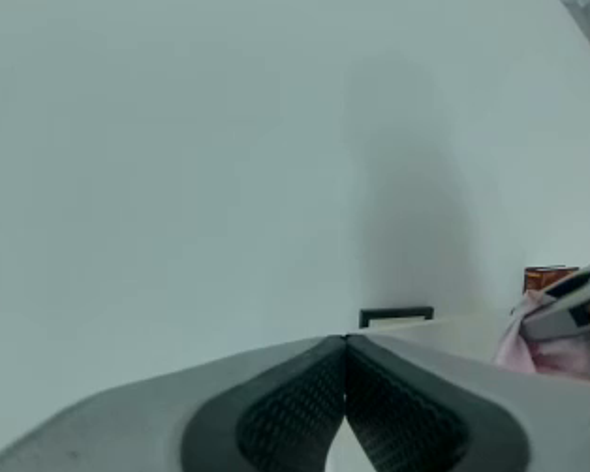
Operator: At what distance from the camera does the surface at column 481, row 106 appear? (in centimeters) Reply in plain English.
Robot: Looking through the camera, the surface at column 481, row 106 is about 51.0 centimeters away.
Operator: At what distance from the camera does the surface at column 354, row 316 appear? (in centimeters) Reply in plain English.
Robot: Looking through the camera, the surface at column 354, row 316 is about 50.9 centimeters away.
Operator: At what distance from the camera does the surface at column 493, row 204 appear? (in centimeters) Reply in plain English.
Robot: Looking through the camera, the surface at column 493, row 204 is about 52.6 centimeters away.
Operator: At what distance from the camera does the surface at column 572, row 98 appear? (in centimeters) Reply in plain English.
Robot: Looking through the camera, the surface at column 572, row 98 is about 54.0 centimeters away.
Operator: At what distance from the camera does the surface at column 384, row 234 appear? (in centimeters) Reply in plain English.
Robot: Looking through the camera, the surface at column 384, row 234 is about 50.5 centimeters away.
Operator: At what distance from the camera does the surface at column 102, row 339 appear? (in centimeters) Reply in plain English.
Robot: Looking through the camera, the surface at column 102, row 339 is about 47.2 centimeters away.
